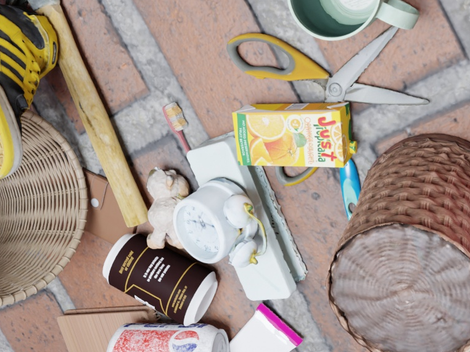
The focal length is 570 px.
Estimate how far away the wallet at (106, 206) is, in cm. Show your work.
Edge pixels: (83, 169), (122, 235)
Real size ~ 10.1 cm
Size in pixels = sqrt((122 - 83)**2 + (235 - 169)**2) = 77 px
Depth = focal length * real size / size in pixels = 570 * 10.1 / 77 = 74.8 cm
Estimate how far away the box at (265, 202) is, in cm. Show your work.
Edge pixels: (213, 137), (283, 298)
Real size ~ 20.2 cm
Size in pixels = sqrt((283 - 213)**2 + (298 - 137)**2) = 176 px
Depth = focal length * real size / size in pixels = 570 * 20.2 / 176 = 65.4 cm
